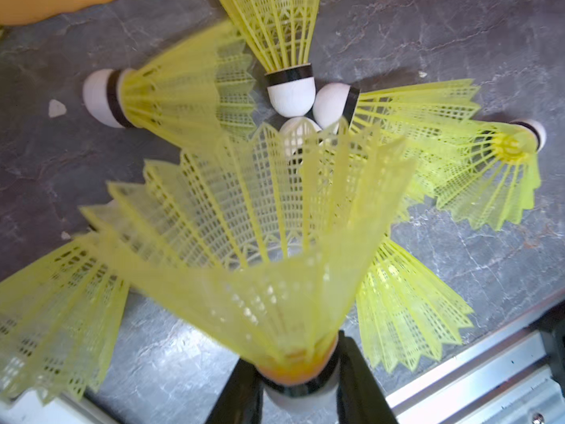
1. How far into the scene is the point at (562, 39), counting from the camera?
around 0.186 m
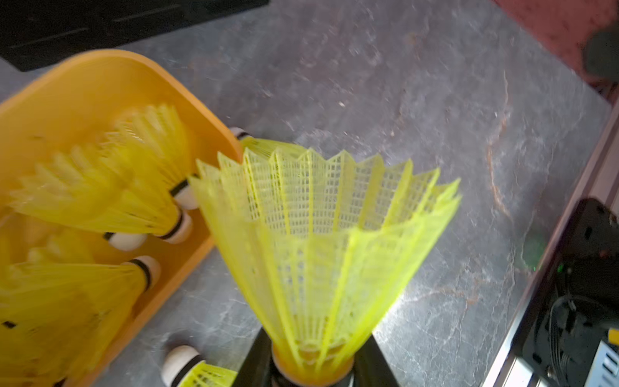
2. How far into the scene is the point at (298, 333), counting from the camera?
around 0.065 m
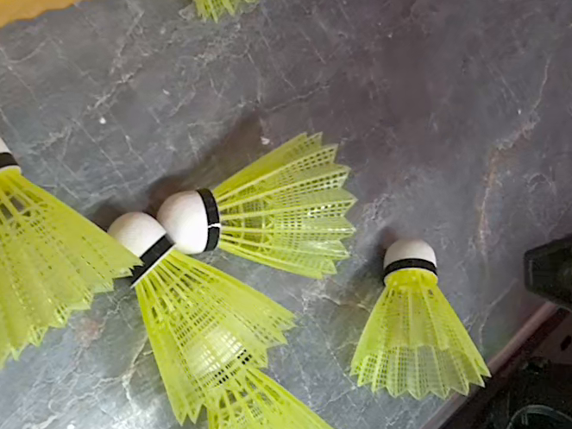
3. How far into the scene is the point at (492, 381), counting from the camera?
around 0.429 m
